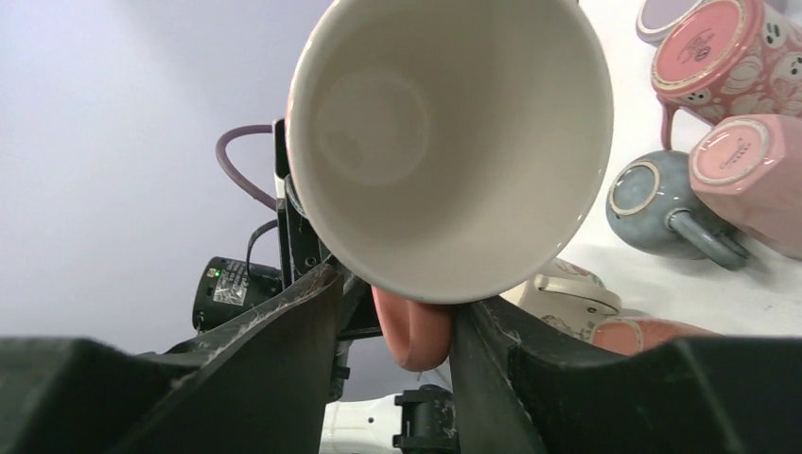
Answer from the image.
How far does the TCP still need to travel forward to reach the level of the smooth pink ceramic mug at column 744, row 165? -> That'd be 0.118 m.
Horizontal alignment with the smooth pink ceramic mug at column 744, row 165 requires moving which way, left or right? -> It's right for the smooth pink ceramic mug at column 744, row 165.
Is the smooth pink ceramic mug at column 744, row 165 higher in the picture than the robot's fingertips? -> Yes.
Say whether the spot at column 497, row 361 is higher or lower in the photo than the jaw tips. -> In the photo, the spot at column 497, row 361 appears lower than the jaw tips.
